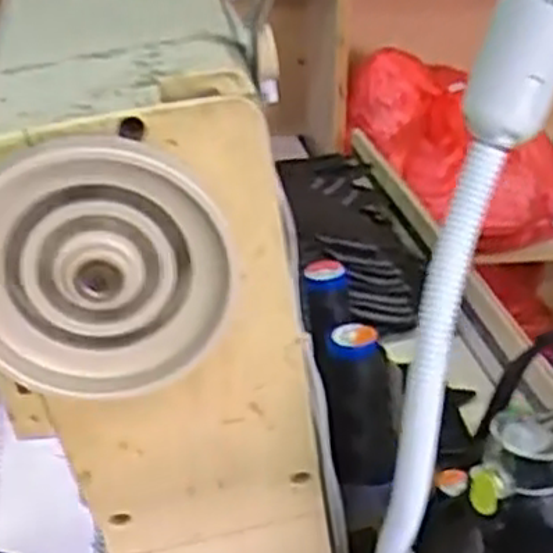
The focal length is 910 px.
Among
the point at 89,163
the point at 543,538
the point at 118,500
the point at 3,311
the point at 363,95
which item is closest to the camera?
the point at 89,163

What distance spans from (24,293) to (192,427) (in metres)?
0.125

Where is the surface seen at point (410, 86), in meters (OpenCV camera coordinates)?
(0.244, -0.344, 1.652)

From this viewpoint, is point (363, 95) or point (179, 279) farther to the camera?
point (363, 95)

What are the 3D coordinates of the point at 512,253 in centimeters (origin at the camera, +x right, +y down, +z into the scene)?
(46.8, -4.6, 178.3)

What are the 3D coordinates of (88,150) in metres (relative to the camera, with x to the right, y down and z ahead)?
(-0.070, -0.047, 0.348)

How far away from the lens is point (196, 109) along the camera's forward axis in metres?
0.400

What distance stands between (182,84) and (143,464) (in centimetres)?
20.3

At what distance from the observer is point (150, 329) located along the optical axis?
400 mm

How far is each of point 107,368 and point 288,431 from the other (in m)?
0.127

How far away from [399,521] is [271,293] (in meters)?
0.145

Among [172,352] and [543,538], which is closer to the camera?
[172,352]

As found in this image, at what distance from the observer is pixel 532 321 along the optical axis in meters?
1.894

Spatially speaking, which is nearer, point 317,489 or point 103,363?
point 103,363

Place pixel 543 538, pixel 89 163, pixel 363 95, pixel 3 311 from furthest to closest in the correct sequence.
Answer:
pixel 363 95 > pixel 543 538 > pixel 3 311 > pixel 89 163

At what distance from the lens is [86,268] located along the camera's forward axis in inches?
14.97

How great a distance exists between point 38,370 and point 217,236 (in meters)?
0.098

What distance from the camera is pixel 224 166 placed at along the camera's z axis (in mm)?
413

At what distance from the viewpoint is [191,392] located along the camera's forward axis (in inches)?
17.74

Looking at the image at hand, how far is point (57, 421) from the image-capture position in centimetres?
45.2

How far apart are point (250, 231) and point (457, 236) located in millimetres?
95

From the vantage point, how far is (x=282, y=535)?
551 millimetres

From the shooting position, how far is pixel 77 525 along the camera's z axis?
75.7 cm
